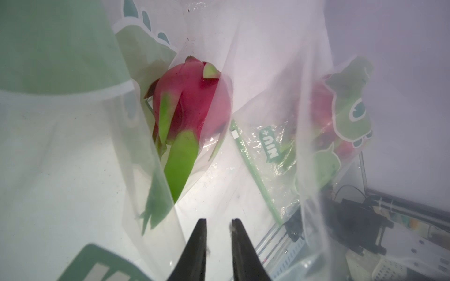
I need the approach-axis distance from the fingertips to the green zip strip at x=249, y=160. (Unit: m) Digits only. 0.191
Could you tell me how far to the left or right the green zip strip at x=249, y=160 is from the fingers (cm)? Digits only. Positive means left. -5.4
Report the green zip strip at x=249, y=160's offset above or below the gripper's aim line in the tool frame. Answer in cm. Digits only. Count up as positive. -8.5
